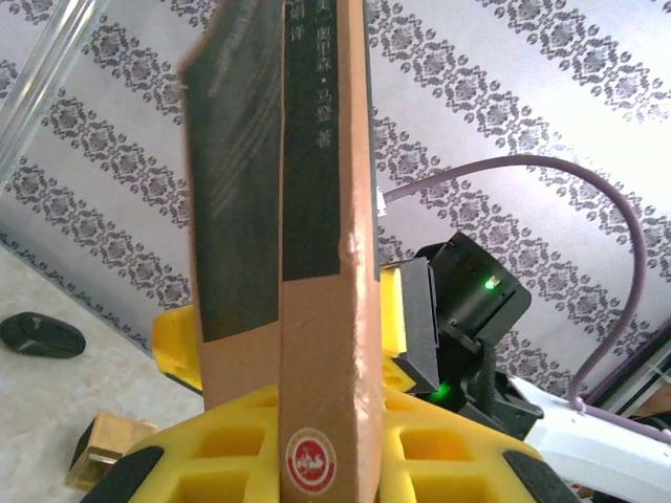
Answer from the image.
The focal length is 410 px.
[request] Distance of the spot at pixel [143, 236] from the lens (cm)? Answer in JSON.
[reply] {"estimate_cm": 68.1}
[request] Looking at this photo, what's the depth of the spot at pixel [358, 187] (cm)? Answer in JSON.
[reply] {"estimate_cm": 6.2}
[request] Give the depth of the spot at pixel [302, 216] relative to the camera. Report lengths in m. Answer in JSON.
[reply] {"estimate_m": 0.064}
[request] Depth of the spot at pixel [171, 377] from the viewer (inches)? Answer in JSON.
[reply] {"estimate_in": 8.2}
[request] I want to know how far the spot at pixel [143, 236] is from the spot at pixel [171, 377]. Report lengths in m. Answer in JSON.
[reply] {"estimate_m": 0.533}
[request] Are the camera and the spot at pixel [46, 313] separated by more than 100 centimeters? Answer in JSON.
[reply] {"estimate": false}
